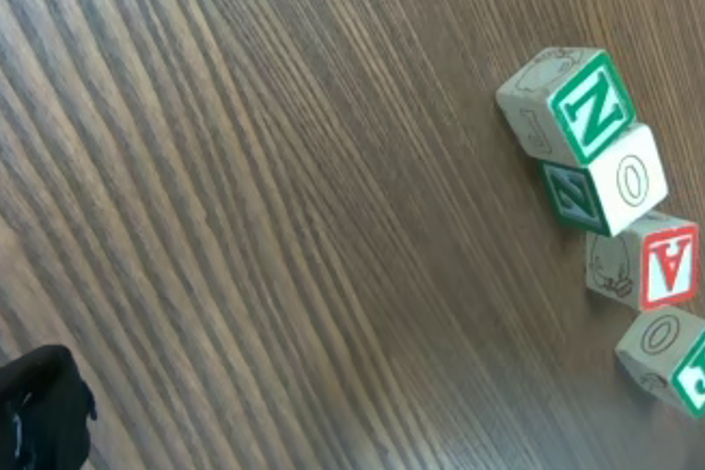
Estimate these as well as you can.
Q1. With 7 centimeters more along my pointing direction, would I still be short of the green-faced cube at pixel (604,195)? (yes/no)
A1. yes

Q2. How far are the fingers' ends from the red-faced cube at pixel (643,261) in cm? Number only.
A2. 17.6

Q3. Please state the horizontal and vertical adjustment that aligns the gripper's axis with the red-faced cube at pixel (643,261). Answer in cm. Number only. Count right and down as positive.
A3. (7.9, 7.9)

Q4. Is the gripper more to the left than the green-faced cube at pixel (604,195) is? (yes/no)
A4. yes

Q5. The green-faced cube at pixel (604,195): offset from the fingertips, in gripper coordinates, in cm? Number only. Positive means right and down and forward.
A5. (6.1, 5.0, 13.4)

